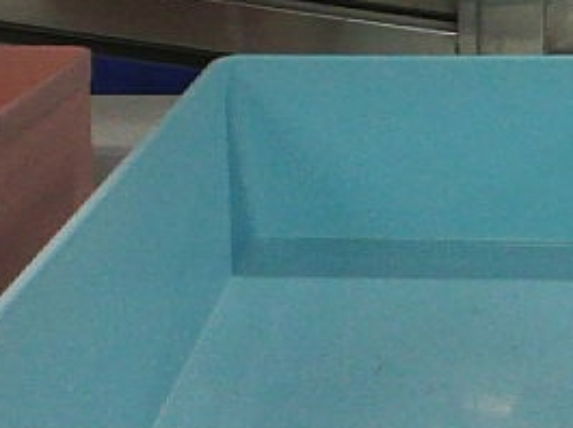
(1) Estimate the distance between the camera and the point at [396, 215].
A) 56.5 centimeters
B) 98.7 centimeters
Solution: A) 56.5 centimeters
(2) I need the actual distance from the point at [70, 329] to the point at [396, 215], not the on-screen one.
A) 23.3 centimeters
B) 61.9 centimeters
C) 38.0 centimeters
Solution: A) 23.3 centimeters
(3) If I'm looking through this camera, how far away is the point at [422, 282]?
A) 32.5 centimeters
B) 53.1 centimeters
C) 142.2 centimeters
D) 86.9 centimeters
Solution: B) 53.1 centimeters
